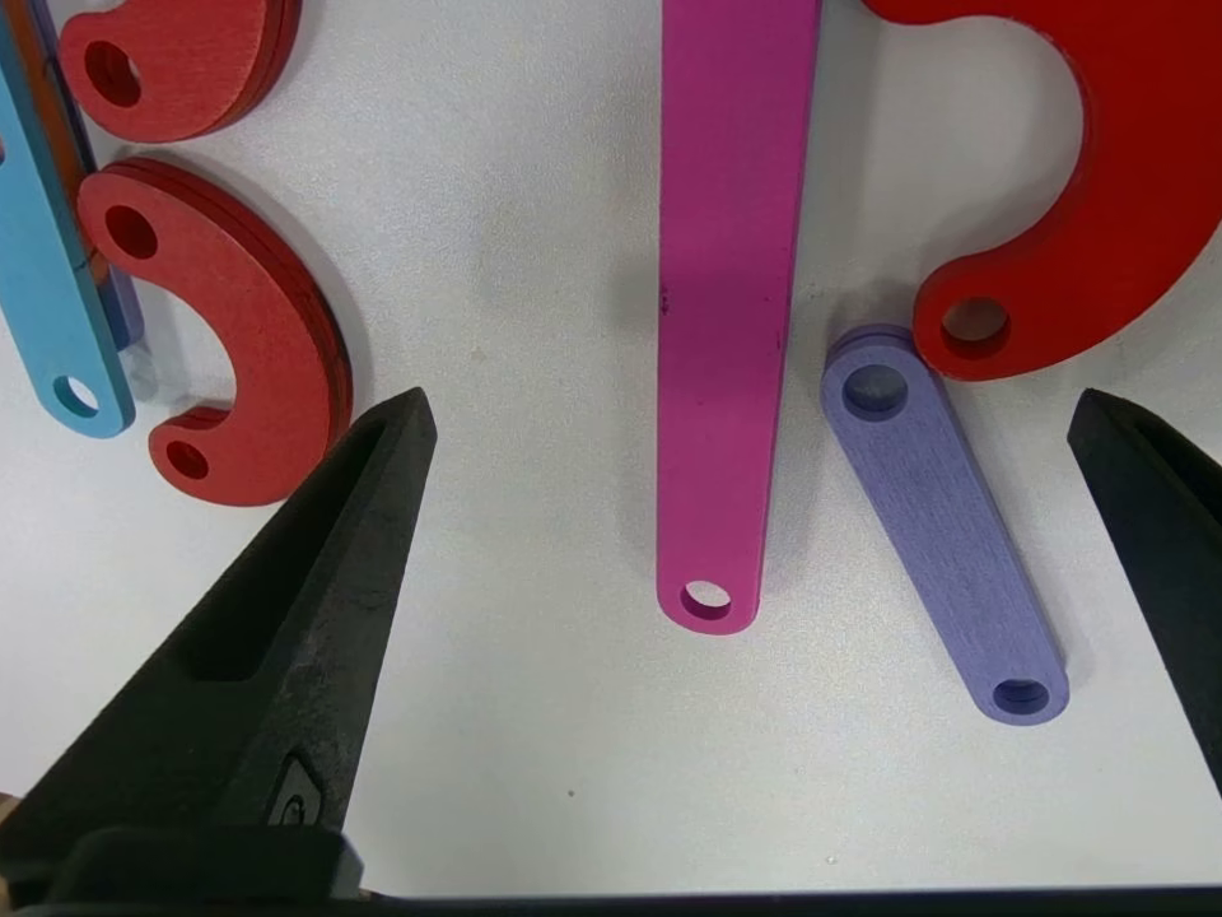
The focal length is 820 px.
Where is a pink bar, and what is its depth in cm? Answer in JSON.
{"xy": [724, 307], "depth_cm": 12.4}
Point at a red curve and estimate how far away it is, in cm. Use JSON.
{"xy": [1114, 191], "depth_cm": 10.7}
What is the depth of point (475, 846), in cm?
24.6
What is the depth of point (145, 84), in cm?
12.9
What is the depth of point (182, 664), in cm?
7.6
